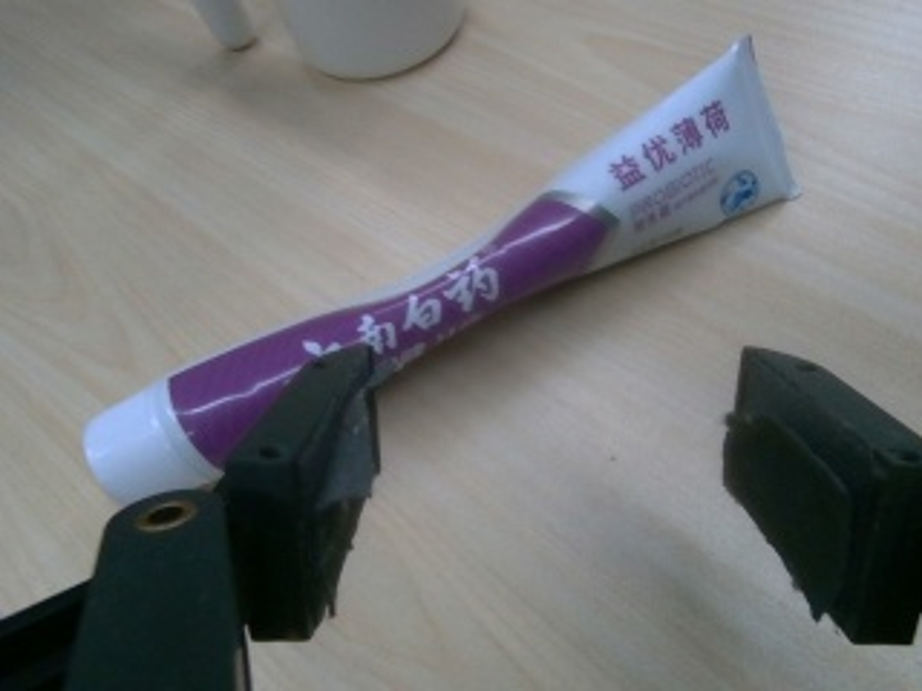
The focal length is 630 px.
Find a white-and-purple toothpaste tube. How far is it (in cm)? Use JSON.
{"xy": [465, 303], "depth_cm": 14.6}
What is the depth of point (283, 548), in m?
0.069
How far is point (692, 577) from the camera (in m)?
0.136
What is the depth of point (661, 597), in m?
0.135
